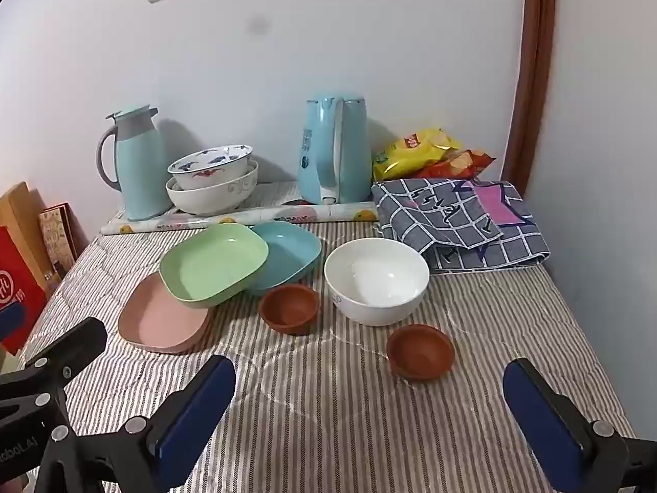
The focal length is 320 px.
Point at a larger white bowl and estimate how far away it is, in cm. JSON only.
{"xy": [376, 279], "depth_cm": 40.7}
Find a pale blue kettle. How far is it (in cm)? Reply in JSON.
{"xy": [338, 138], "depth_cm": 47.9}
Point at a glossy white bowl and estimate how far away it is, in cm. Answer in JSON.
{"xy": [219, 198], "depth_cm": 50.2}
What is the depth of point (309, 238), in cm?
46.7
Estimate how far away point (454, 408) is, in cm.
29.2
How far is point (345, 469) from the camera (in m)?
0.242
